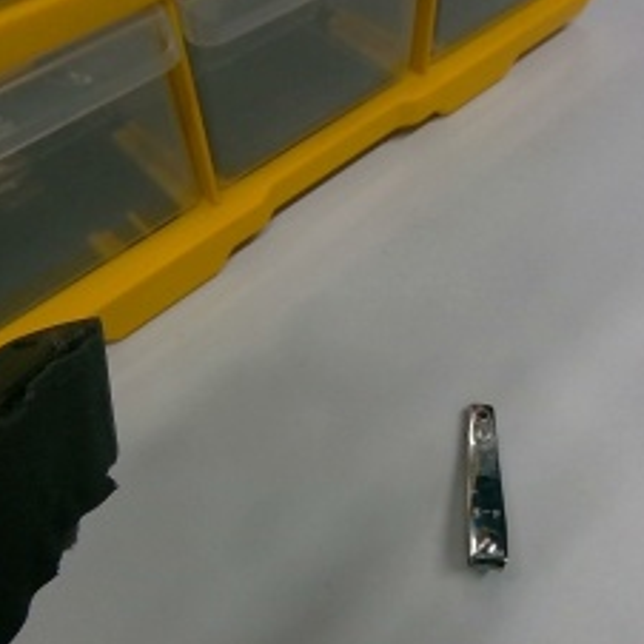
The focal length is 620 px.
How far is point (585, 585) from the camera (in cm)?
19.2
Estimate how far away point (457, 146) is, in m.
0.30
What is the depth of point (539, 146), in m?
0.30
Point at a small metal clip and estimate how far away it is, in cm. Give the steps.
Position in the image: (483, 474)
Opposite edges: (487, 406), (487, 568)
Apparent span = 568 − 406 = 162 px
Real span ≈ 5.4 cm
Depth = focal length × real span / apparent span = 620 × 5.4 / 162 = 20.7 cm
